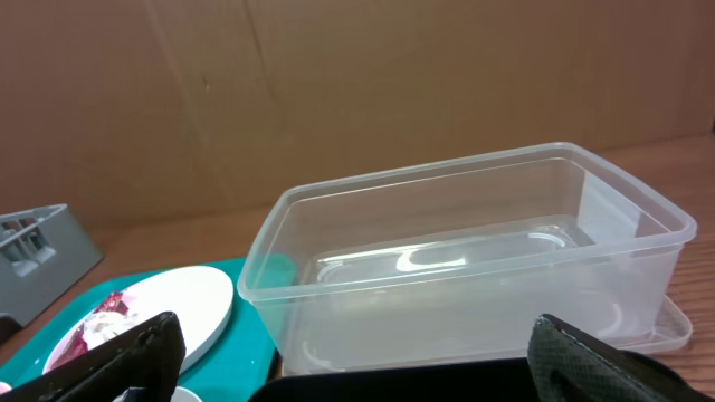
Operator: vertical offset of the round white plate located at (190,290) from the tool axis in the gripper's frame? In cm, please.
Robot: Down 21.3 centimetres
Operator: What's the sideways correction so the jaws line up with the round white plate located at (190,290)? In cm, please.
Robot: Left 20.2 centimetres
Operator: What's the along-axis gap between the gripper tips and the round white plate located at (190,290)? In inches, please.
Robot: 11.1 inches
